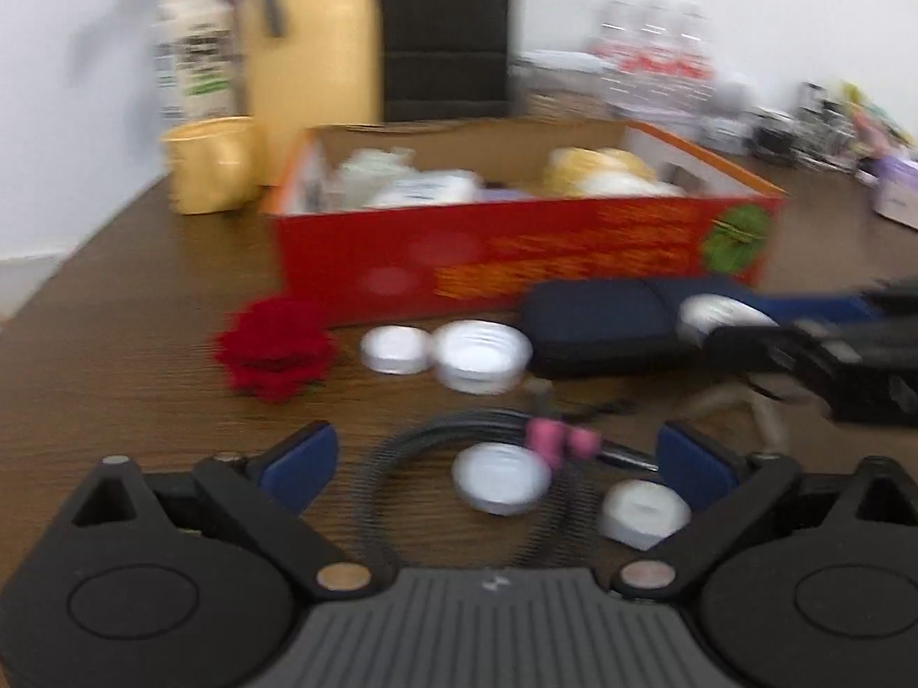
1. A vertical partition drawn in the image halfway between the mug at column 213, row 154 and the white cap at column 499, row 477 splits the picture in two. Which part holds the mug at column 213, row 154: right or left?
left
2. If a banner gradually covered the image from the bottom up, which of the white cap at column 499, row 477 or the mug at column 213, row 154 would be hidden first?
the white cap
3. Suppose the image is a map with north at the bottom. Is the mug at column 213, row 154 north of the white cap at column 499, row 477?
no
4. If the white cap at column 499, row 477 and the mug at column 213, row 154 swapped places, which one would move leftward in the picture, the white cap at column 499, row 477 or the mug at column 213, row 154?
the white cap
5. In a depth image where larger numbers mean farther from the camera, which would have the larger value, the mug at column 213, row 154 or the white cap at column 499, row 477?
the mug
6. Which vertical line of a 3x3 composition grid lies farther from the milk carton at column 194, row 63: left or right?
right
